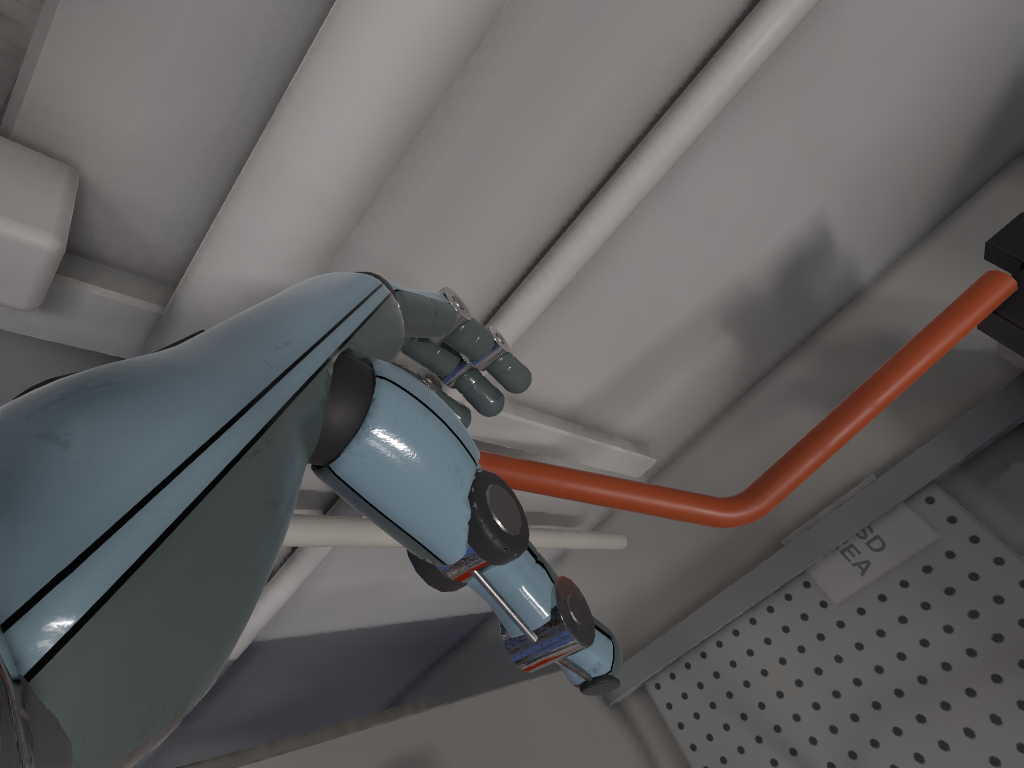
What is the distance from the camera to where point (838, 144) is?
0.477 metres

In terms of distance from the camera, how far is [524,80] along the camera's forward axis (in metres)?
0.309

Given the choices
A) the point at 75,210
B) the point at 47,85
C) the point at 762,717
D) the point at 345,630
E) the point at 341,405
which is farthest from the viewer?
the point at 345,630

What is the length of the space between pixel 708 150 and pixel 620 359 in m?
0.228

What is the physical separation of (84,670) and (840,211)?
681 millimetres

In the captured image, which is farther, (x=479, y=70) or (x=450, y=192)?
(x=450, y=192)

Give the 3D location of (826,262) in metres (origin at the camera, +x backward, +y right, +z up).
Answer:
(-0.618, 0.383, 0.148)

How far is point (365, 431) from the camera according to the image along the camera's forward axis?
0.103m

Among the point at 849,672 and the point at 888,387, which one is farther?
the point at 849,672

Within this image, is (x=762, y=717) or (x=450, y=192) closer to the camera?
(x=450, y=192)

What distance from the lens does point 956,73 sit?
480 mm

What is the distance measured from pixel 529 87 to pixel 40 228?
0.257 meters

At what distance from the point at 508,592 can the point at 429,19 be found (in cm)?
22.6

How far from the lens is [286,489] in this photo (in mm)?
76

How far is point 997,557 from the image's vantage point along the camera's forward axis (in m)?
0.543

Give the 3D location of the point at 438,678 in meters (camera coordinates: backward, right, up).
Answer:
(-1.045, -0.151, -0.606)

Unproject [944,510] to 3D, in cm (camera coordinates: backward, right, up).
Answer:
(-57.9, 49.3, -14.4)

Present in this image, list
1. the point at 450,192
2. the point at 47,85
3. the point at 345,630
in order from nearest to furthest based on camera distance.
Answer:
the point at 47,85, the point at 450,192, the point at 345,630

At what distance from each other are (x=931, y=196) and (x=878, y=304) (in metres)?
0.146

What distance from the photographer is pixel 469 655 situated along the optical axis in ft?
3.307

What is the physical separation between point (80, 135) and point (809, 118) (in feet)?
1.678

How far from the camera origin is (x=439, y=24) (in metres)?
0.216

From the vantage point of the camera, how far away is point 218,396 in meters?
0.071
